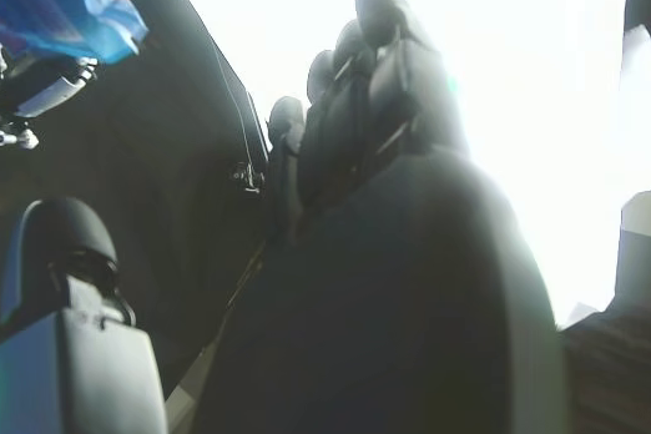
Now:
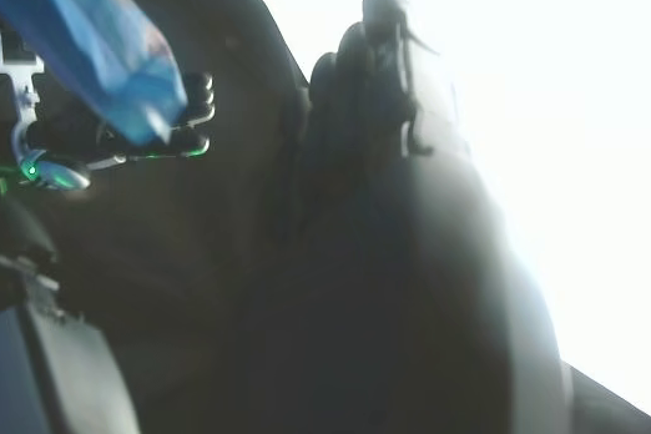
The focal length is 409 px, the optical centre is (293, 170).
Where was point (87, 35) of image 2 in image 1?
out of view
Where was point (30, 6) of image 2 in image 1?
out of view
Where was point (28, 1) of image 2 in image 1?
out of view
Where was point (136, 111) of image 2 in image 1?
[111, 32]
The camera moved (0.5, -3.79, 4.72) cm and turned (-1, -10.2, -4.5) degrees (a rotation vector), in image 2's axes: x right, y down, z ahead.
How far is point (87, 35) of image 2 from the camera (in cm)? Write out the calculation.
Match in image 1: out of view, so can't triangulate
Depth ≈ 8.9 cm
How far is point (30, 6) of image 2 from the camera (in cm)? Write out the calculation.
Match in image 1: out of view, so can't triangulate
Depth ≈ 8.8 cm
